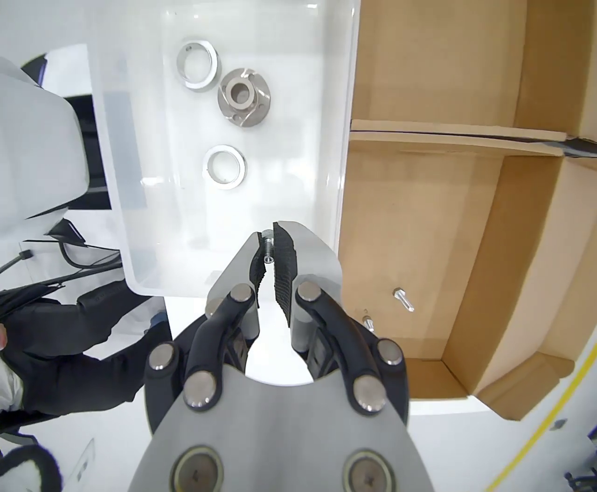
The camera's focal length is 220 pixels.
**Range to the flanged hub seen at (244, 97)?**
About 22.8 centimeters from the camera.

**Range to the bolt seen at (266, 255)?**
About 12.4 centimeters from the camera.

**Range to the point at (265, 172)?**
About 26.5 centimeters from the camera.

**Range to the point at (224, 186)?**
About 26.2 centimeters from the camera.

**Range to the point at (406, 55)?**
About 21.4 centimeters from the camera.

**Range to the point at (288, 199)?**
About 27.2 centimeters from the camera.

